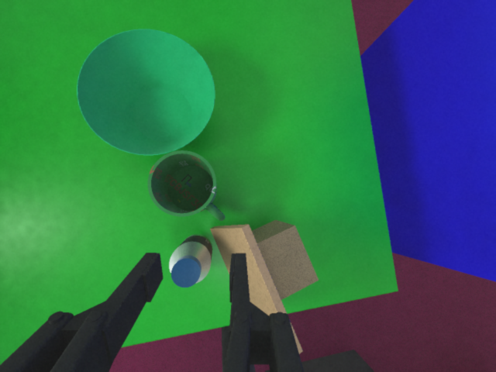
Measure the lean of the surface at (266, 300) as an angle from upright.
About 16°
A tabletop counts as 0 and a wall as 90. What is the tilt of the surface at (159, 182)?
About 90°
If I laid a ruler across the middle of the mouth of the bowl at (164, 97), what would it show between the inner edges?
About 6.5 in
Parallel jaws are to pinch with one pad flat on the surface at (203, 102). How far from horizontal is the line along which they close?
About 29°
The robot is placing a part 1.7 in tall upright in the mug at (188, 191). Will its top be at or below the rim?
Yes
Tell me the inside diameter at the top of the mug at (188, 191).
About 2.8 in
